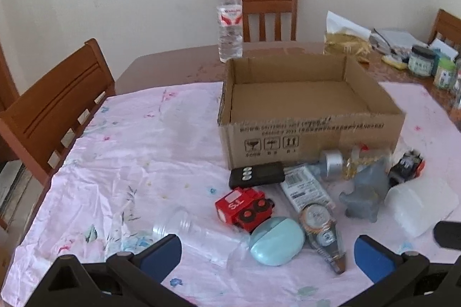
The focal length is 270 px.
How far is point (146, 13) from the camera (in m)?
1.138
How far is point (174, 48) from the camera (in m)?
1.317
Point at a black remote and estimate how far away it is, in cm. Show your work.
Location: (268, 173)
Edges: (229, 179), (283, 171)
Apparent size = √((283 - 229)² + (179 - 171)²) = 55 px
True size ≈ 6.8 cm
Distance from the camera = focal length × true size / apparent size = 270 × 6.8 / 55 = 33.4 cm
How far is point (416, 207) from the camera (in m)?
0.272
